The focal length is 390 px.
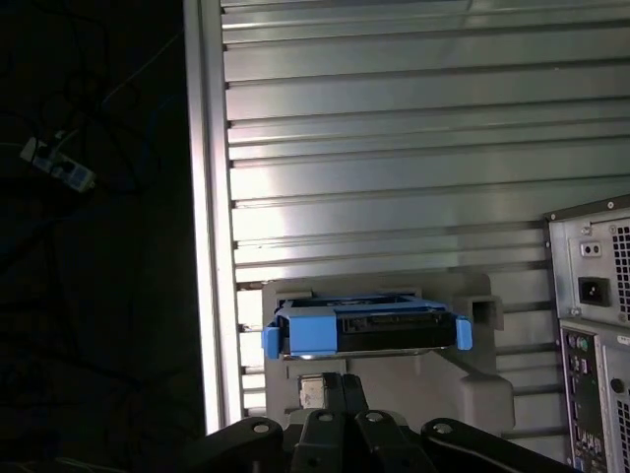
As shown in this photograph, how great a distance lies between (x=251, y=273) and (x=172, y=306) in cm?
90.5

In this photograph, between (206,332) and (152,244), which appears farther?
(152,244)

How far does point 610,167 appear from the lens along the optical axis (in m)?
0.39

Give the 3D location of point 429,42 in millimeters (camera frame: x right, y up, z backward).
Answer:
(116, 201, -391)

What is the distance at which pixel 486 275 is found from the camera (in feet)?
1.23

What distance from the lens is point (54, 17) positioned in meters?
1.23

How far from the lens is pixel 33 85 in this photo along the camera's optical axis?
3.974 ft

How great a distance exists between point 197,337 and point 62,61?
969 millimetres

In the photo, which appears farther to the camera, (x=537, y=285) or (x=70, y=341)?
(x=70, y=341)

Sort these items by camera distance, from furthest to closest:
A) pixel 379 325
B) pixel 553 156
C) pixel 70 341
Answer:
1. pixel 70 341
2. pixel 553 156
3. pixel 379 325

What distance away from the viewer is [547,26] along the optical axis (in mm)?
394

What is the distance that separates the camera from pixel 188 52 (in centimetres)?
38.6

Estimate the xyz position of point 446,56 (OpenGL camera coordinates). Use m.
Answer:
(0.133, 0.187, -0.390)

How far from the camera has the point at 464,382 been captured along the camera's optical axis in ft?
0.77

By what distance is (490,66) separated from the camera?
39.1cm

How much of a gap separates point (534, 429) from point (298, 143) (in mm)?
357

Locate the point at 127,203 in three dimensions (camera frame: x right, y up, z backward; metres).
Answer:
(-0.579, 0.118, -1.196)

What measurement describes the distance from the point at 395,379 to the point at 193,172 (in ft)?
0.91

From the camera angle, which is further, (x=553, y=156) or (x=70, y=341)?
(x=70, y=341)

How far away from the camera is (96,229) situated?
118.9 centimetres

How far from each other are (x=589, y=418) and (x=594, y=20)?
387 mm

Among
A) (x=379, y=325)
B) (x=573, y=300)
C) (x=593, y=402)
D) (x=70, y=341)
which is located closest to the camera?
(x=379, y=325)
